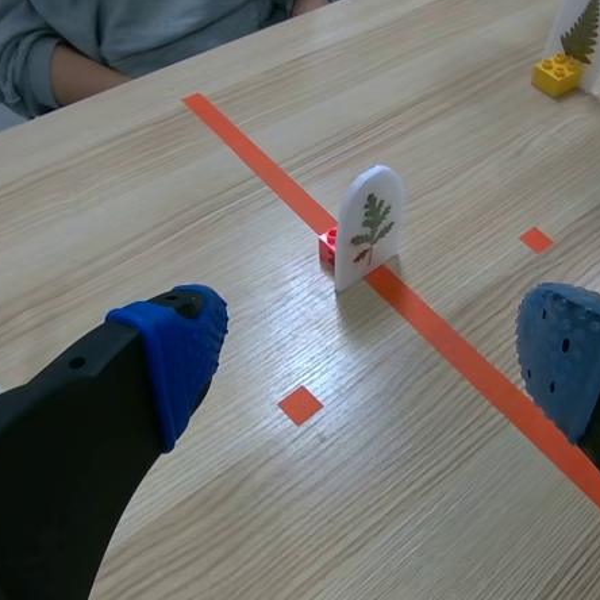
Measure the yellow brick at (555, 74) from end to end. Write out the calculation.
Real size ≈ 4.5 cm
Edge pixels: (536, 63), (576, 86)
Apparent size = √((576 − 536)² + (86 − 63)²) = 46 px
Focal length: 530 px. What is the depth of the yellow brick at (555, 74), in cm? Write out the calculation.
Depth = focal length × real size / apparent size = 530 × 4.5 / 46 = 51.8 cm
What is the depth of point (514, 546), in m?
0.274
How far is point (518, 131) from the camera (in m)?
0.479
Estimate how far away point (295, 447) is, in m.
0.307
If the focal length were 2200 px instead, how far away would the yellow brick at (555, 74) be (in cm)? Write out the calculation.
Depth = focal length × real size / apparent size = 2200 × 4.5 / 46 = 215.2 cm
